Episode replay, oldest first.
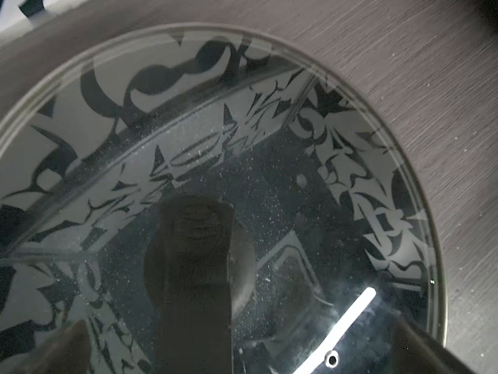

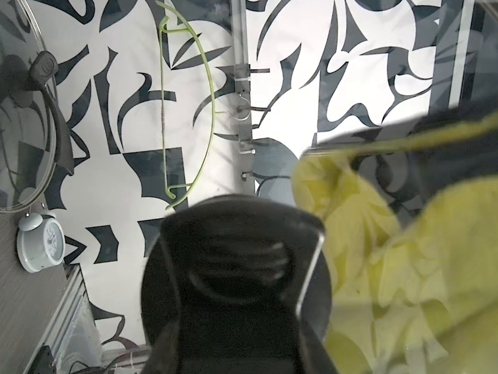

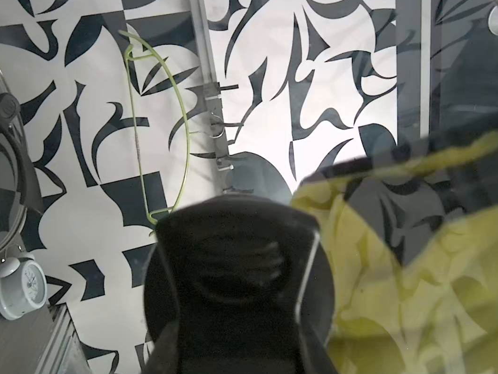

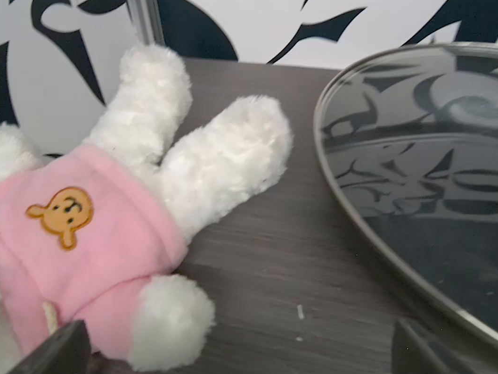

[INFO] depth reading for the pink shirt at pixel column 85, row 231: 181 millimeters
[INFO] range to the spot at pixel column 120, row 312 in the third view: 797 millimeters
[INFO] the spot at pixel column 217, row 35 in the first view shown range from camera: 220 millimeters
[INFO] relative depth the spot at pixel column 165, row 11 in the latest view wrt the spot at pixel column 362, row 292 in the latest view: 236 millimeters
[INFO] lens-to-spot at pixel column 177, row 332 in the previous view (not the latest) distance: 86 millimeters
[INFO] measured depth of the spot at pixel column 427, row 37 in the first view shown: 346 millimeters
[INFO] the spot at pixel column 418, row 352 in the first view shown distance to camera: 88 millimeters
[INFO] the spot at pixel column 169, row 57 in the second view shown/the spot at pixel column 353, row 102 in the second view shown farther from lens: the spot at pixel column 353, row 102 in the second view shown
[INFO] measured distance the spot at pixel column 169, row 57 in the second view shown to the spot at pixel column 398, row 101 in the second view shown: 571 millimeters
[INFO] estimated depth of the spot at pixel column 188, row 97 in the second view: 683 millimeters
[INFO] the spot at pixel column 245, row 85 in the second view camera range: 700 millimeters
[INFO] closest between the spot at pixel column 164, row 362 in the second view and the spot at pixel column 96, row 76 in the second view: the spot at pixel column 164, row 362 in the second view
